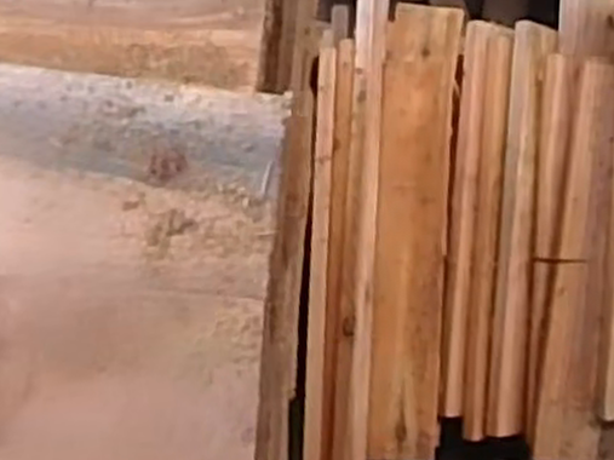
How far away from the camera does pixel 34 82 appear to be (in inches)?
14.69

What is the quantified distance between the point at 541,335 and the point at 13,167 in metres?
0.91

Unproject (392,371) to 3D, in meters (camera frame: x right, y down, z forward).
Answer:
(0.102, 0.168, 1.144)

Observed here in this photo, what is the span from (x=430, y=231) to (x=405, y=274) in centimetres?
5.9

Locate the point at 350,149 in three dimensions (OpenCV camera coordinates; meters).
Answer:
(0.050, -0.091, 1.096)

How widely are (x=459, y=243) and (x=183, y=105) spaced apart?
830 millimetres

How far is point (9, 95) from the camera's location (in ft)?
1.22

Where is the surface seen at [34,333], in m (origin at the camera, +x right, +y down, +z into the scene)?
(-0.105, 0.040, 0.378)

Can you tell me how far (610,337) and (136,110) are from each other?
0.91m

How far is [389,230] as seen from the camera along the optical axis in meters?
1.15

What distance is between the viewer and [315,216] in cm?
107.9

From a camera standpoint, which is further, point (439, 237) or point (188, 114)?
point (439, 237)

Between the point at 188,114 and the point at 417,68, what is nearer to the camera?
the point at 188,114

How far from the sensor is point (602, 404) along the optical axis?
3.812ft

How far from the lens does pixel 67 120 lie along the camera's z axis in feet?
1.22

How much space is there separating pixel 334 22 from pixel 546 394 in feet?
1.71

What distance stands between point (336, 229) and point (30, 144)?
72.6 centimetres

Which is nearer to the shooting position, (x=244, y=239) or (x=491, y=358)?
(x=244, y=239)

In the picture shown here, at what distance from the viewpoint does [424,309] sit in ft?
3.77

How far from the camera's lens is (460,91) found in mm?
1167

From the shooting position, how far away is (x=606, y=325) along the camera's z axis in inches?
45.54
